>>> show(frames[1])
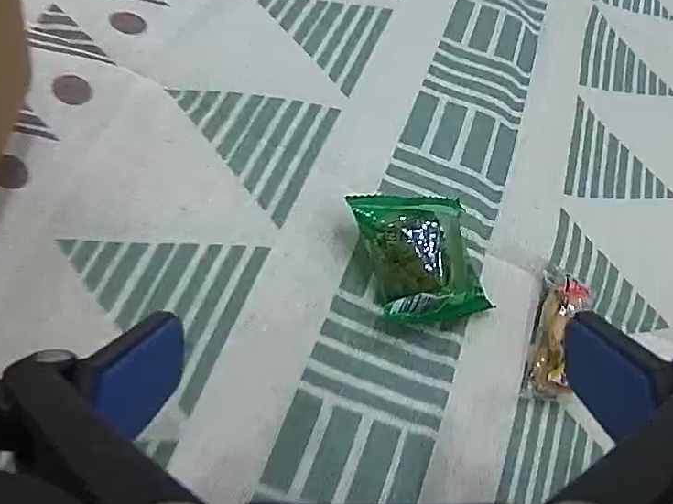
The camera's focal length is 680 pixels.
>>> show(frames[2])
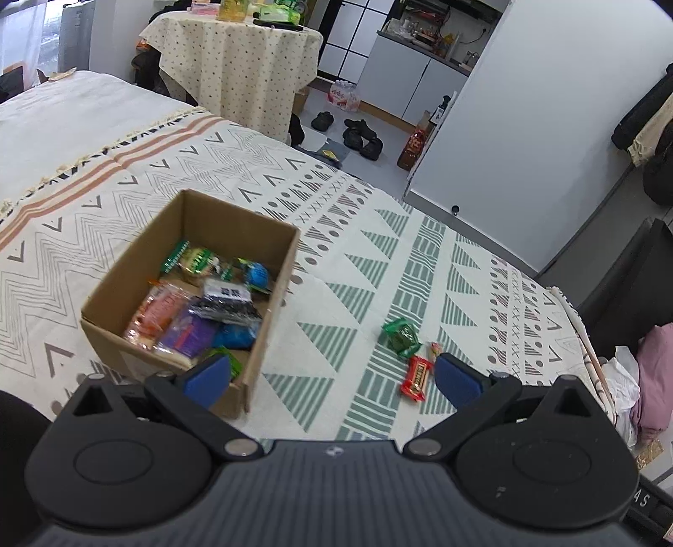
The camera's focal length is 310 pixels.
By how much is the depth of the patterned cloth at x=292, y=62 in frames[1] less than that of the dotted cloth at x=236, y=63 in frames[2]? 37.7 cm
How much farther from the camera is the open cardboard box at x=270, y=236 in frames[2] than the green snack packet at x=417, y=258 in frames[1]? 10.8 cm
